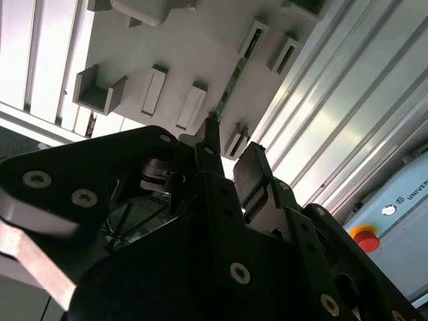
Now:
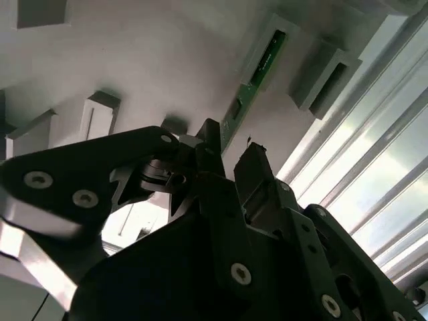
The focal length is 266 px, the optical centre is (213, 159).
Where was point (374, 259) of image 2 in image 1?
[330, 184]
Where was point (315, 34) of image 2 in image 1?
[280, 30]
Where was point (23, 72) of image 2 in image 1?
[113, 52]
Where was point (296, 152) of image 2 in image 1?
[273, 103]
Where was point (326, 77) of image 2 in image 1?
[284, 53]
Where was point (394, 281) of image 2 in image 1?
[344, 201]
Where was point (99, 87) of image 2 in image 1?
[157, 61]
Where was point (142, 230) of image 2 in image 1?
hidden
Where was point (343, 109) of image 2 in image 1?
[300, 75]
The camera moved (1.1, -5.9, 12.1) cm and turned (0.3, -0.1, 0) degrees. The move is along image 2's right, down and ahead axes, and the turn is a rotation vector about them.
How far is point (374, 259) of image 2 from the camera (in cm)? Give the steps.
Same point in image 1: (330, 184)
Lens distortion: small
With the camera's turn undone = (330, 184) rotated by (-0.3, 0.1, 0) degrees = (331, 185)
Shift in y = 185 - 259 = -74 px
Pixels from centre = 185 - 159 = 26 px
Depth = (focal length * move down - pixels from centre * move ahead) / shift = (266 * (-5.9) - 26 * 12.1) / (-74) = (-1569.4 - 314.6) / (-74) = -1884 / (-74) = 25.5 cm
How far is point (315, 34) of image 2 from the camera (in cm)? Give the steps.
Same point in image 1: (280, 30)
Lens distortion: small
With the camera's turn undone = (280, 30) rotated by (-0.3, 0.1, 0) degrees = (280, 32)
Shift in x = 280 - 315 = -35 px
Pixels from centre = 280 - 213 = 67 px
Depth = (focal length * move right - pixels from centre * move ahead) / shift = (266 * 1.1 - 67 * 12.1) / (-35) = (292.6 - 810.7) / (-35) = -518.1 / (-35) = 14.8 cm
